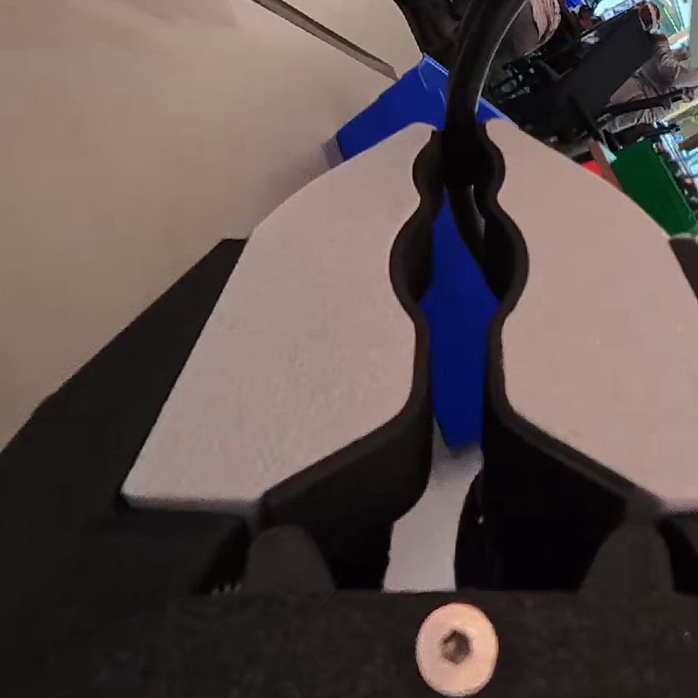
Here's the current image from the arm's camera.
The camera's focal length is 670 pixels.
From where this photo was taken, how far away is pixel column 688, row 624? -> Around 5.3 centimetres.
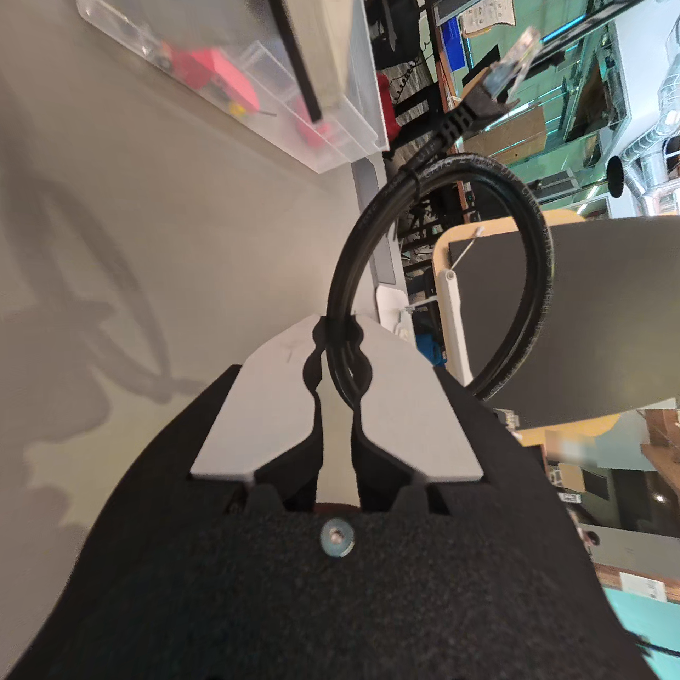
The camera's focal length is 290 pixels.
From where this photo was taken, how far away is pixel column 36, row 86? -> Around 16.2 centimetres.
